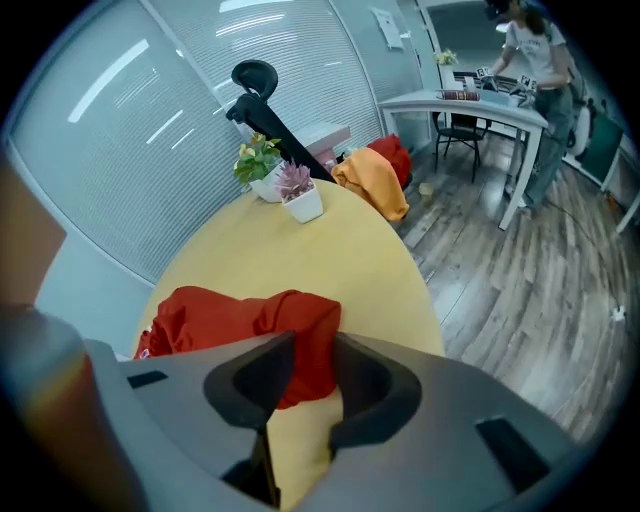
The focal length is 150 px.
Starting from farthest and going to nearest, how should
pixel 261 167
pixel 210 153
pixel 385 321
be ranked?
pixel 210 153 > pixel 261 167 > pixel 385 321

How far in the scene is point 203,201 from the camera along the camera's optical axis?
2.367 ft

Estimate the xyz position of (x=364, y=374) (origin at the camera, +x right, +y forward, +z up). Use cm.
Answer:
(2.6, 6.7, -6.2)

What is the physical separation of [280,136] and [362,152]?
275 mm

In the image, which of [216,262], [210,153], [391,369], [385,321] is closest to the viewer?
[391,369]

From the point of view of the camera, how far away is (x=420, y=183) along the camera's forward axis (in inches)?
45.68

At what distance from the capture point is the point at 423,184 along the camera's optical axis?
3.556 feet

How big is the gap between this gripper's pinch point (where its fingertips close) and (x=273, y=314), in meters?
0.029

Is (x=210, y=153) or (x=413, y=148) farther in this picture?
(x=413, y=148)

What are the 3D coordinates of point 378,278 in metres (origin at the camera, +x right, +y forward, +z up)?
(0.055, 0.127, -0.018)

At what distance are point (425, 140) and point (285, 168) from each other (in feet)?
7.659

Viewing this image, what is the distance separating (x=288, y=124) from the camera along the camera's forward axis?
2.385 feet

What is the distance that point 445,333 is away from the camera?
1.873 feet

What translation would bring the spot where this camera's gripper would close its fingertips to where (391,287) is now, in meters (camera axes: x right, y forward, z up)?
(0.070, 0.011, 0.028)

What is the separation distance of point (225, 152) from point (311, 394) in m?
1.016

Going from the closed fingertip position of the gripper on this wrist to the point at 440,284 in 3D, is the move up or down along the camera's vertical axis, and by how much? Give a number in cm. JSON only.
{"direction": "down", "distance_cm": 9.8}

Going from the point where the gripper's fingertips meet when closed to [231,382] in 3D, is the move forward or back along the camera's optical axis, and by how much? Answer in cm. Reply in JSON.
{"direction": "back", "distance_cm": 6.3}

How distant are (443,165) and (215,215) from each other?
2077 millimetres

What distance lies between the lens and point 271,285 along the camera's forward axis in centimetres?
17.9

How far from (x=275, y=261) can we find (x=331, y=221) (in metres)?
0.094

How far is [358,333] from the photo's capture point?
0.108m

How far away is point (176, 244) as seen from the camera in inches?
28.70

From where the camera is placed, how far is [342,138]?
22.47 inches

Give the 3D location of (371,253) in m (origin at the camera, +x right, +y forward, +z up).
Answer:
(0.055, 0.145, 0.005)

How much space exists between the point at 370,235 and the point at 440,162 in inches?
78.39

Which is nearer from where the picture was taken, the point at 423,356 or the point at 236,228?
the point at 423,356

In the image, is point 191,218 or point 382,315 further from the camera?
point 191,218
